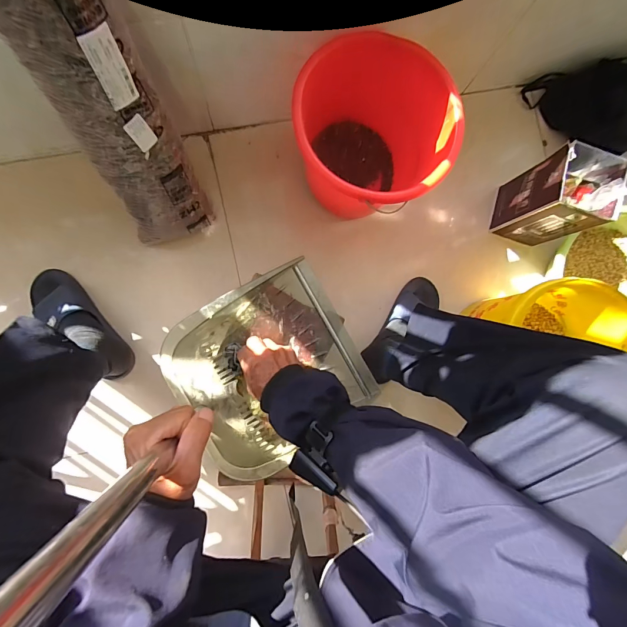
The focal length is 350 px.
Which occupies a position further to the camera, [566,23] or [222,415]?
[566,23]

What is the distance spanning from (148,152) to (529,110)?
34.33 inches

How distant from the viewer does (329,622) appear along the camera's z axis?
1.042ft

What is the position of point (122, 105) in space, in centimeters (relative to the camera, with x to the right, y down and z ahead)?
(-24.8, -27.0, 45.6)

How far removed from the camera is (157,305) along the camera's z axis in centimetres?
75.6

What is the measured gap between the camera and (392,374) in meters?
0.666

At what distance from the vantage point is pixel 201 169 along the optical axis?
0.745 metres

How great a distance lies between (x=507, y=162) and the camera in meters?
0.847

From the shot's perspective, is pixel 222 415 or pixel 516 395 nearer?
pixel 516 395

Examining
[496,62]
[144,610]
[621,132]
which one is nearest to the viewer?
[144,610]

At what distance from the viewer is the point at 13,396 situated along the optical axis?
0.435 m

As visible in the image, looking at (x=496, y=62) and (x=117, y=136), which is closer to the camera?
(x=117, y=136)

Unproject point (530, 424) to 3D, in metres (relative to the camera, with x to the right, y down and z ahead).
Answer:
(0.219, 0.113, 0.355)

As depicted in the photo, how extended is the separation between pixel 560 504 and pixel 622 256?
2.507 ft

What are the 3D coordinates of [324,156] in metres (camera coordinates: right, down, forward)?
(0.023, -0.337, 0.756)

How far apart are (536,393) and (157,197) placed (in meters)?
0.623

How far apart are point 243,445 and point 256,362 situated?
114mm

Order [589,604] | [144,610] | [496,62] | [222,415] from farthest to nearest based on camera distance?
[496,62]
[222,415]
[144,610]
[589,604]

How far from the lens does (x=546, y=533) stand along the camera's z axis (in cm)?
23.9

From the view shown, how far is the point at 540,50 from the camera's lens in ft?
2.369

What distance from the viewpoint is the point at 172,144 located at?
1.837ft

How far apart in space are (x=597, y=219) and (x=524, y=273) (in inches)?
8.22

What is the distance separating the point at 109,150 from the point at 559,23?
83.1cm
